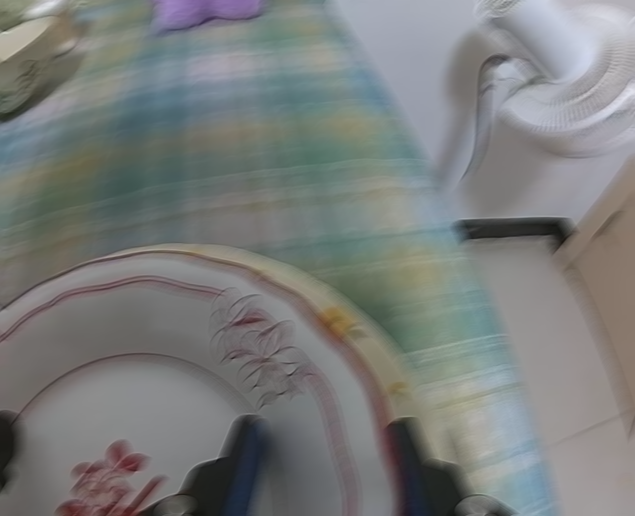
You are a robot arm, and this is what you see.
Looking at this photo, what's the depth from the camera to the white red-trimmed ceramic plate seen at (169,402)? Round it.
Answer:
~13 cm
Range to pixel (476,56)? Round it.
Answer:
~63 cm
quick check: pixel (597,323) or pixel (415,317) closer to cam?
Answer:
pixel (415,317)
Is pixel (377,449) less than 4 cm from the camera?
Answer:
no
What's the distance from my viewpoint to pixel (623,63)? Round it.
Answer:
~37 cm
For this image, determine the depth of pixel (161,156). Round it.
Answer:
~25 cm
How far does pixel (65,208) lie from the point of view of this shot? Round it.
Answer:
~22 cm
